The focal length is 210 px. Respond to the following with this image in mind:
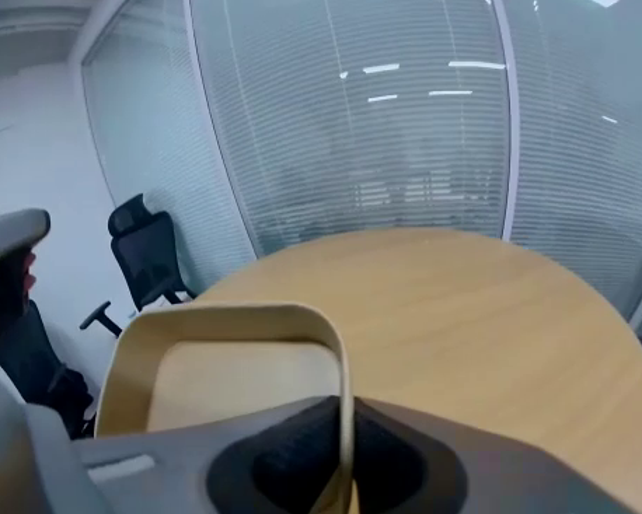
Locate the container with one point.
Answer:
[230,364]

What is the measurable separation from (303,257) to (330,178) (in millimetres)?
335

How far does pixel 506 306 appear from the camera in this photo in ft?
0.88

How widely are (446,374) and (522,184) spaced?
0.78 meters

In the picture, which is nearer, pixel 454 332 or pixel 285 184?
pixel 454 332

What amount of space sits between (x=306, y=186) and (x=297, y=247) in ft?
0.83

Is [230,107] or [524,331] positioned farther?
[230,107]

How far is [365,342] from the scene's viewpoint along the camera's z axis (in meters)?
0.28

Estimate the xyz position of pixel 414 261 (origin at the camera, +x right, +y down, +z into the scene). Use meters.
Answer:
(0.220, 0.006, 0.473)

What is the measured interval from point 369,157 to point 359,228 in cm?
27.2

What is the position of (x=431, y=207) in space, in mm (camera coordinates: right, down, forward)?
(397, -190, 718)

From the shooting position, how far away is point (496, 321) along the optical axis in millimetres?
247

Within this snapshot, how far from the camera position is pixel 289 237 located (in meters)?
0.96

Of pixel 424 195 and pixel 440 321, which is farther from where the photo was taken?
pixel 424 195

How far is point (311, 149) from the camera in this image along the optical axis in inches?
30.04

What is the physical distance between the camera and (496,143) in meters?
0.54

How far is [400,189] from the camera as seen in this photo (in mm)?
729

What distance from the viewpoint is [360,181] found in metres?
0.76
